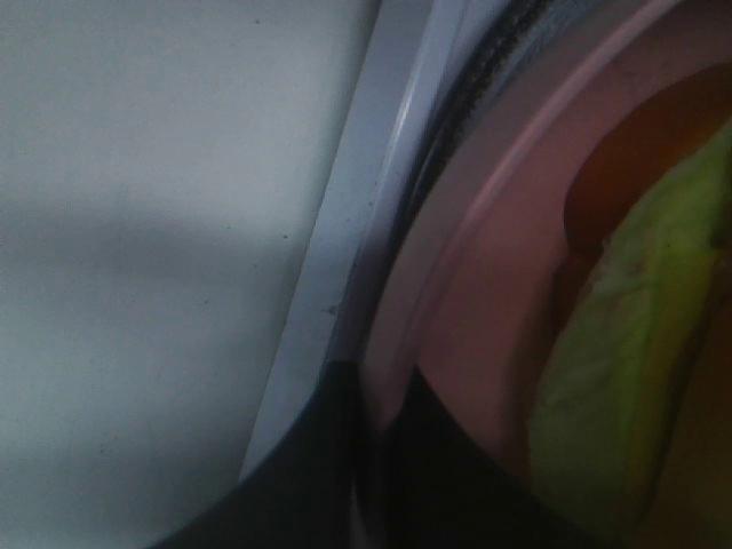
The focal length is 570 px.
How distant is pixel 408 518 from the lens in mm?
75

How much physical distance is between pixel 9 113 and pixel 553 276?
134mm

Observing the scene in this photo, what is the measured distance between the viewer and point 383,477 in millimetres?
97

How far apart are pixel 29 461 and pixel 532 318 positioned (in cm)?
14.0

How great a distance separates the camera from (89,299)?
15.7 cm

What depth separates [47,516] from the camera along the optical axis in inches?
6.47

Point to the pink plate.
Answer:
[458,276]

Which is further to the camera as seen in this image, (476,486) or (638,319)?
(638,319)

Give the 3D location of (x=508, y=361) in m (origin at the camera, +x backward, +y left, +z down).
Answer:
(-0.128, -0.032, 0.024)

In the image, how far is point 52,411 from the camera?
159 mm

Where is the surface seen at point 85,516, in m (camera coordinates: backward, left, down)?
(-0.169, 0.082, 0.077)

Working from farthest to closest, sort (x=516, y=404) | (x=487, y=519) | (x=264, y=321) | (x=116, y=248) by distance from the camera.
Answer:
(x=264, y=321)
(x=116, y=248)
(x=516, y=404)
(x=487, y=519)

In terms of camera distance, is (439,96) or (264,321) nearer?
(439,96)

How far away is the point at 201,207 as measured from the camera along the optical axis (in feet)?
0.544

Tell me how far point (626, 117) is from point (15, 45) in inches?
5.48

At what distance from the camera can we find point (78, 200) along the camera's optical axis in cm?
15.1

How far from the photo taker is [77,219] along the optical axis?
0.152 metres

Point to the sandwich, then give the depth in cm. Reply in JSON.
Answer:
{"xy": [623, 344], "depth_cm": 11.0}

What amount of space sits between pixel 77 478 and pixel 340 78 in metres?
0.141
